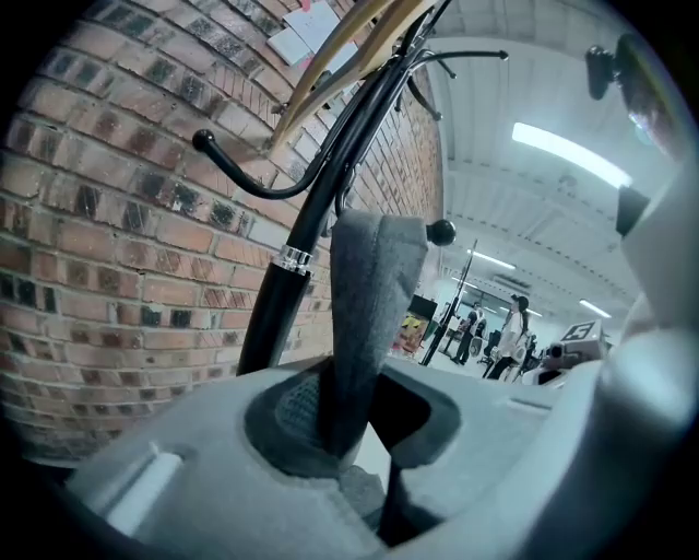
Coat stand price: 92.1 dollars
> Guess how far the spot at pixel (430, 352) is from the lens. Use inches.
It's roughly 51.5 inches from the lens.
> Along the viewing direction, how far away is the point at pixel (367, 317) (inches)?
Maybe 3.0 inches.
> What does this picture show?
A wide-angle view from a gripper holding a piece of grey fabric beside a black coat stand, with a brick wall and a bright room behind.
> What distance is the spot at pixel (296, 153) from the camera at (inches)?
Looks like 13.4 inches.
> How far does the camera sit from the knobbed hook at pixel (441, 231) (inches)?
Around 4.5 inches.
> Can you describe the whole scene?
A pale gripper is in the foreground with a strip of grey fabric rising from between its dark-padded fingers, next to a black coat stand with ball-tipped hooks. A brick-patterned wall fills the left side, with some papers attached near the top. On the right is a white room with long ceiling lights, where people are standing in the distance.
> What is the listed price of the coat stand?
92.1 dollars
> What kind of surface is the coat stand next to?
A brick-patterned wall
